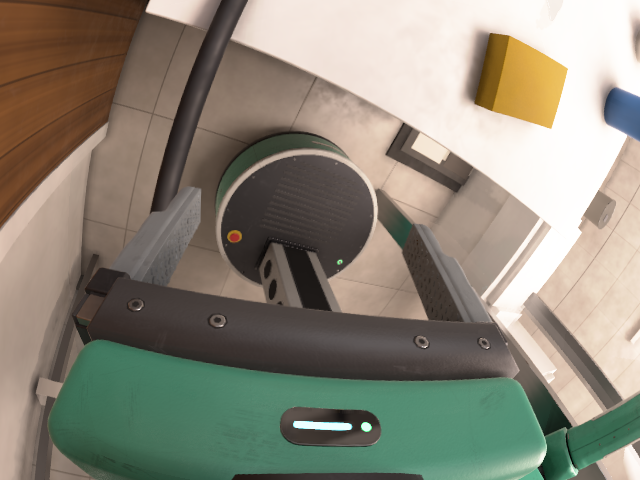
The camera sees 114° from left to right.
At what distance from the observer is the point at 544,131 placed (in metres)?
0.38

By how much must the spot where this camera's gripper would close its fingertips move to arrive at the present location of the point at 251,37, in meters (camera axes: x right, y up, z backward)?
(-0.051, 0.161, -0.064)

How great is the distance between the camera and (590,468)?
405mm

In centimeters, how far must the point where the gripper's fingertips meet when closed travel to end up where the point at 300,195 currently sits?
86.2

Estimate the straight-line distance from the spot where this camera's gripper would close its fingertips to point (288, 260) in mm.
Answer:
859

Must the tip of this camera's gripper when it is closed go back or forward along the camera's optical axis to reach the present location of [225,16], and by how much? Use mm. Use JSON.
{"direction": "forward", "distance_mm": 27}

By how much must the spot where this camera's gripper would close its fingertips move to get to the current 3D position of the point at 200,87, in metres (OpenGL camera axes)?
(-0.083, 0.105, -0.046)

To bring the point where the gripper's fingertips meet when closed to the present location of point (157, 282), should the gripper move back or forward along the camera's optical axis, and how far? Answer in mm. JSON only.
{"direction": "back", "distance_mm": 58}

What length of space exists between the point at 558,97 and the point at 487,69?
126 millimetres

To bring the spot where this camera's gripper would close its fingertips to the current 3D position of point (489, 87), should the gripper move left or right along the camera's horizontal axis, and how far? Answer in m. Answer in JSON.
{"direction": "right", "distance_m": 0.194}

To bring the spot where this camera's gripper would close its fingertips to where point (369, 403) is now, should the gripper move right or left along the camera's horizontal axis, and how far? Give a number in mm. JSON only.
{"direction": "right", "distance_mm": 17}

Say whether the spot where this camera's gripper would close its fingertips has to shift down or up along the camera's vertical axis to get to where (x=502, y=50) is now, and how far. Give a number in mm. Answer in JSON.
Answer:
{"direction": "up", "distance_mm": 193}

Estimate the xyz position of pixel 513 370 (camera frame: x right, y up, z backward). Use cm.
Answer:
(5.3, -3.6, -7.1)

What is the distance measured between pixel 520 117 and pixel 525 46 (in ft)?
0.29

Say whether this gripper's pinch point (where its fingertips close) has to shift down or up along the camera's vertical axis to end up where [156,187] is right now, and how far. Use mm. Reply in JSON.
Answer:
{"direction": "up", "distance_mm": 33}

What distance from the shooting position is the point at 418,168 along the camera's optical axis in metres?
1.39

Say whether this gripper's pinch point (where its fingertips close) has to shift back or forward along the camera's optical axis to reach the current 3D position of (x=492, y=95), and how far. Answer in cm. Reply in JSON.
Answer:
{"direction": "forward", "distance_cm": 12.7}

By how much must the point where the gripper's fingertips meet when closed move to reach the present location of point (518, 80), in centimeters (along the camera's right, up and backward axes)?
(23.0, 17.0, -11.7)

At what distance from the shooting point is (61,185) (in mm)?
725

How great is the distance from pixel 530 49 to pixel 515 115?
0.08 m
